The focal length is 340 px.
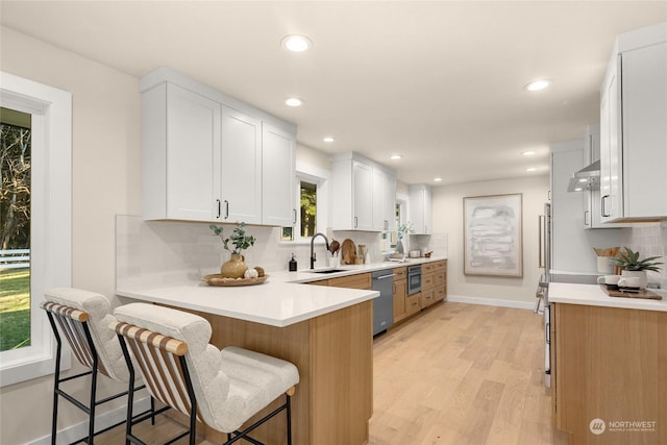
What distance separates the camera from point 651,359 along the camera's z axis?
5.91 feet

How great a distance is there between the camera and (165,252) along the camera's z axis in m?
2.58

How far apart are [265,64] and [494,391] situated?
3.05 m

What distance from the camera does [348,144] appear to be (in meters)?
4.16

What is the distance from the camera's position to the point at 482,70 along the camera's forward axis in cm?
233

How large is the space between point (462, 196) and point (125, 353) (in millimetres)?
6421

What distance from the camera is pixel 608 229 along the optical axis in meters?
3.63

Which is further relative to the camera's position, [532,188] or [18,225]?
[532,188]

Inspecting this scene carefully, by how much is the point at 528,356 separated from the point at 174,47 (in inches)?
165

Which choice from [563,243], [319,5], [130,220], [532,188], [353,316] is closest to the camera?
[319,5]

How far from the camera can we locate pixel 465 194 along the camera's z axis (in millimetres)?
6742

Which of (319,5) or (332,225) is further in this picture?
(332,225)

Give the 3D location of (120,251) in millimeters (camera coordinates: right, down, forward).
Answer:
(-1441, 197, 2326)

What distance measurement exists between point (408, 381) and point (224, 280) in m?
1.79

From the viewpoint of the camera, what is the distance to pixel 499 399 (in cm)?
266

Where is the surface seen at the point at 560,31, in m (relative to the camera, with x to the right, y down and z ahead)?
(1.24, -1.05, 1.89)

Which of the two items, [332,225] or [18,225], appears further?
[332,225]

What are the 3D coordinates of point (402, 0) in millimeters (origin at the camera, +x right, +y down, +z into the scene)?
(332, -1064, 1649)

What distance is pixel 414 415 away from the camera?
242cm

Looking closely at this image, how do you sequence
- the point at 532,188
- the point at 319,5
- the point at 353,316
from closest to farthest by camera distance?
the point at 319,5, the point at 353,316, the point at 532,188

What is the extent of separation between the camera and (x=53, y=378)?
2016mm

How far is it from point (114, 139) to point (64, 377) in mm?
1524

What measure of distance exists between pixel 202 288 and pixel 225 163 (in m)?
0.97
